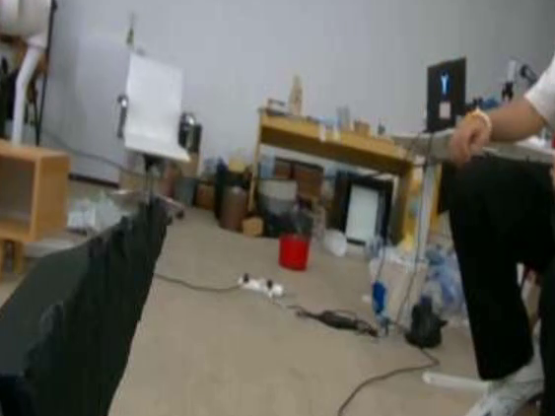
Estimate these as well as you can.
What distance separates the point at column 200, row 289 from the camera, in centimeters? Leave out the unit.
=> 231.0
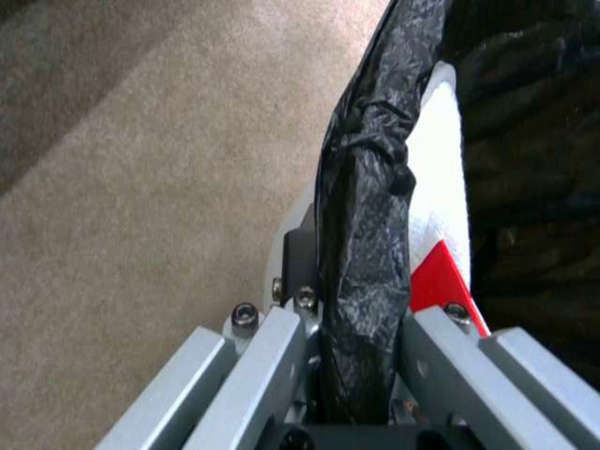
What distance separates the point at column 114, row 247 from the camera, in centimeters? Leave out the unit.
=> 36.5
